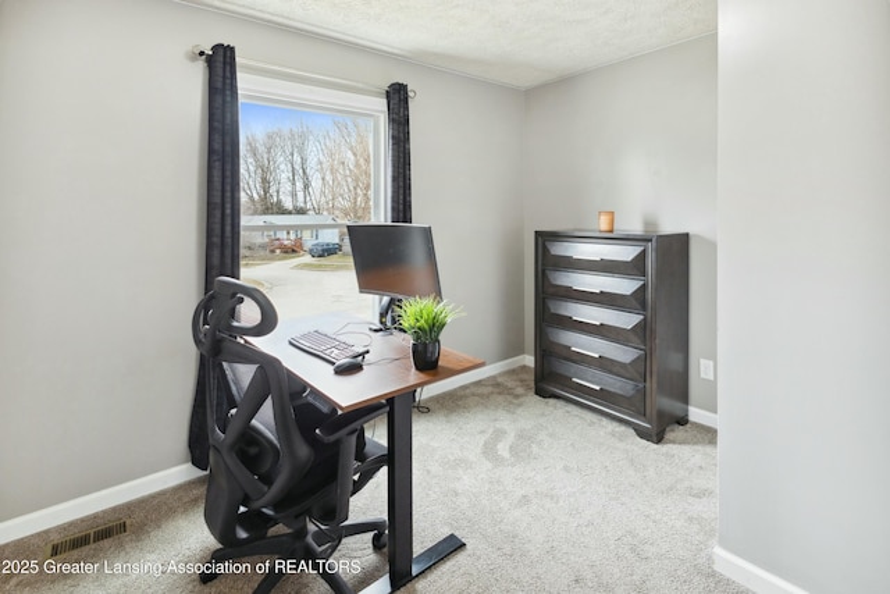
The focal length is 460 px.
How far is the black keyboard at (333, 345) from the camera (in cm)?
196.7
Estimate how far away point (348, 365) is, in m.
1.713
